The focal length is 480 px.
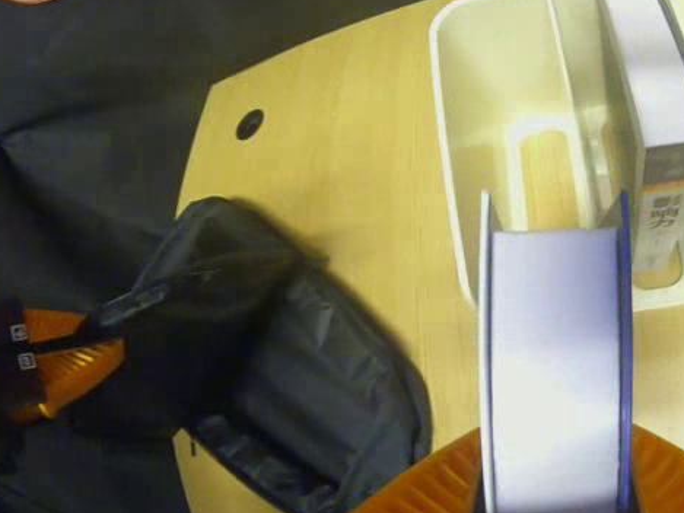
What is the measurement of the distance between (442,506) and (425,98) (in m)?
0.51

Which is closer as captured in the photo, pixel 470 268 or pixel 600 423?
pixel 600 423

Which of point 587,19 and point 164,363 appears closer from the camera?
point 587,19

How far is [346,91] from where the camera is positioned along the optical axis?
59.8 centimetres

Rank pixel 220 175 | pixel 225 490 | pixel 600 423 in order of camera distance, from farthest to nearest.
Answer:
pixel 220 175
pixel 225 490
pixel 600 423

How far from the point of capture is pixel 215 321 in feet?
1.39

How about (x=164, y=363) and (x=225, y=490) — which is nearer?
(x=164, y=363)

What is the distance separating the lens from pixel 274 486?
0.47 metres

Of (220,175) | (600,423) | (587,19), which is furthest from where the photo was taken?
(220,175)

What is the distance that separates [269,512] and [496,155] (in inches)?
21.19

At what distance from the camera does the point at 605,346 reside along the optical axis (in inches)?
3.61

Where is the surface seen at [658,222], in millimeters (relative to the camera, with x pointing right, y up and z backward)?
(165, 21, -209)

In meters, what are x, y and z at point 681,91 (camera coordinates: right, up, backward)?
(0.128, 0.078, -0.141)

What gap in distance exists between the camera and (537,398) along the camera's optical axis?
0.316 ft

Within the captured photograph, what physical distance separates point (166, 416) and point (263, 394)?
0.408 feet

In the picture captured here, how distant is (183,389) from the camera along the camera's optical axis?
469 mm

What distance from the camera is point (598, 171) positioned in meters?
0.36

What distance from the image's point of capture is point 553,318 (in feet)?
0.32

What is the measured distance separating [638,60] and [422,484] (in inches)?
7.86

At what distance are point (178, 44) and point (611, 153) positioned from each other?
66.8 centimetres

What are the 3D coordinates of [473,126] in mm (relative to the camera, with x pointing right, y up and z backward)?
(96, 115, -342)

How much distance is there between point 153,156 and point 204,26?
1.321 feet

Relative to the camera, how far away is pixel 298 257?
487mm
